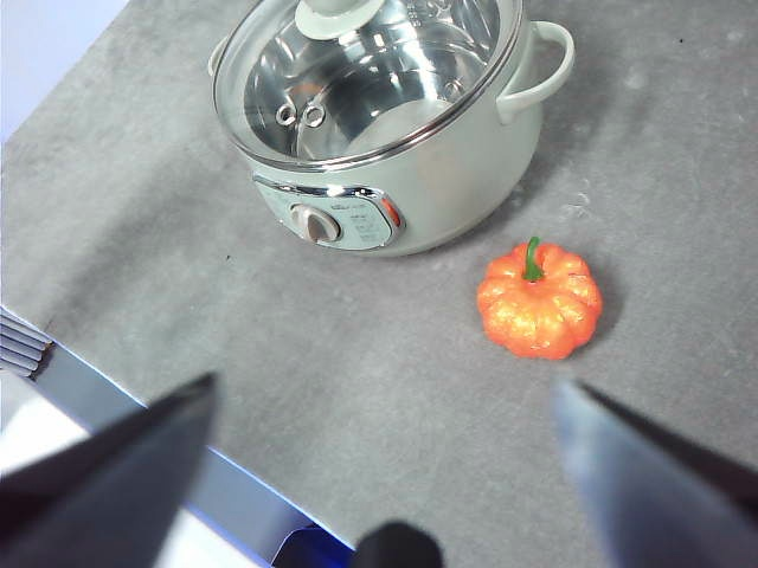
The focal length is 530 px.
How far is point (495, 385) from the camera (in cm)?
38.8
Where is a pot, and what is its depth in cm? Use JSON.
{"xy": [425, 176], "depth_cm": 36.1}
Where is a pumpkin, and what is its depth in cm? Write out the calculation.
Pixel: (540, 301)
Edges: (484, 276), (596, 326)
Size in the image = sqrt((596 - 484)^2 + (326 - 276)^2) = 123 px
Physical size ≈ 8.1 cm
Distance from the camera = focal length * physical size / size in the image = 530 * 8.1 / 123 = 34.9 cm
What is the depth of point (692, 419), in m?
0.338
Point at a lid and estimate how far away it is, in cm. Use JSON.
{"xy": [366, 70], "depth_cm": 50.9}
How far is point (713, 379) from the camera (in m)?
0.345
